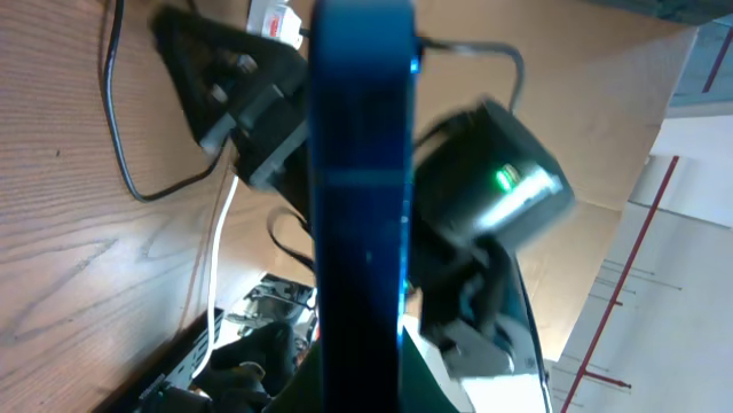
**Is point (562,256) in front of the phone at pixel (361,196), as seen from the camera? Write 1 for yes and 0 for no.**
0

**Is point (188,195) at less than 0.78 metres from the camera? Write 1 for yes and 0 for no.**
1

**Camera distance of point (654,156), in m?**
2.599 metres.

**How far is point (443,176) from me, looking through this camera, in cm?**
17.5 centimetres.

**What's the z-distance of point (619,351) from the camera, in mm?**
2798 millimetres.

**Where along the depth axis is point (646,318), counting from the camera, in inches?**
107.2 inches.

